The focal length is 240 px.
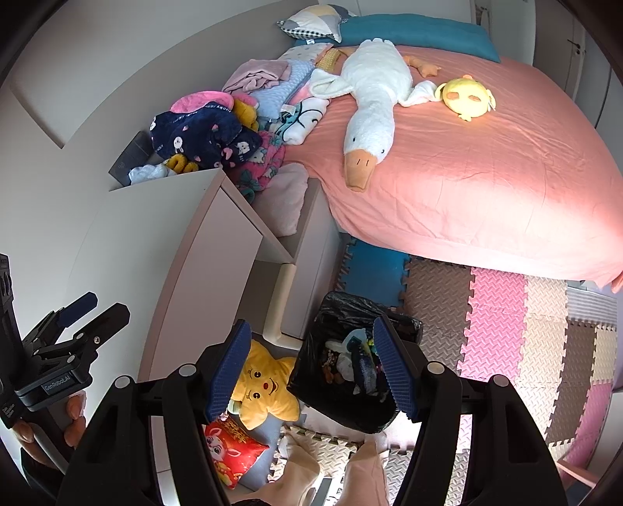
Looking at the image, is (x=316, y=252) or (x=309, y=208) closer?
(x=309, y=208)

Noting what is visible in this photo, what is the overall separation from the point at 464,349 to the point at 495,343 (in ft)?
0.47

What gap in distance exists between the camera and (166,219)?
0.994 ft

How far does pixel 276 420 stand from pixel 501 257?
1.08m

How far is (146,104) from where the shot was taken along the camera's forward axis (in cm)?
50.8

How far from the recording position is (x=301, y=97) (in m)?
0.71

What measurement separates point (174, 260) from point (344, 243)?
838mm

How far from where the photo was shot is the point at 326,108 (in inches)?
29.43

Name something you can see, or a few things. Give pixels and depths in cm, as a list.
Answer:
- star plush [264, 389]: 77.7 cm

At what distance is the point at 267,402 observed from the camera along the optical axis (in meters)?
0.76

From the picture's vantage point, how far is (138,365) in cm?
21.5

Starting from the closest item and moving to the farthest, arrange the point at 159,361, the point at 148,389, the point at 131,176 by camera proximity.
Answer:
the point at 148,389 < the point at 159,361 < the point at 131,176

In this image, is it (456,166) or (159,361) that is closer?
(159,361)

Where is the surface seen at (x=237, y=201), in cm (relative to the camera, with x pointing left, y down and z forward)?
(12.1, -9.8, 36.5)

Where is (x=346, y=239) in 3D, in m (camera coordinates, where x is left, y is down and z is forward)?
(-0.153, -0.101, 1.051)

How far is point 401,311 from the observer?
864 mm

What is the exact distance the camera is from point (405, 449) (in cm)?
63.8

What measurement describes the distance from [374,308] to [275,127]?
655 millimetres
